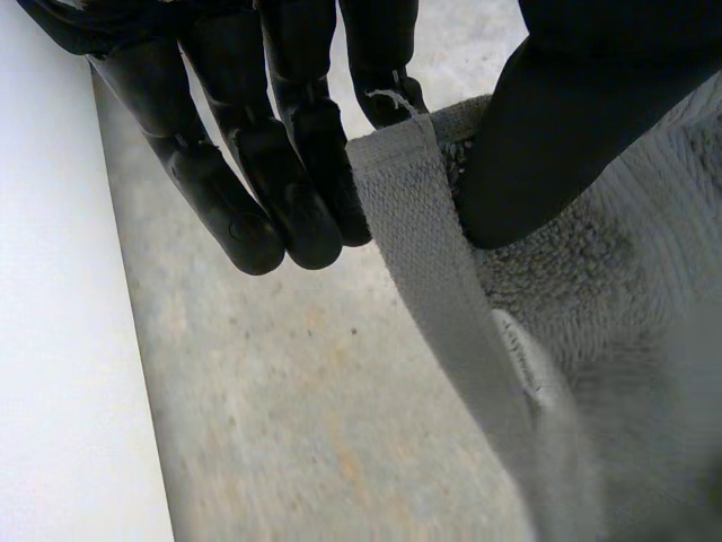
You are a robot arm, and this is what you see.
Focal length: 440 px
(1) What is the distance between the camera and the spot at <490, 61>?
Solution: 80.2 centimeters
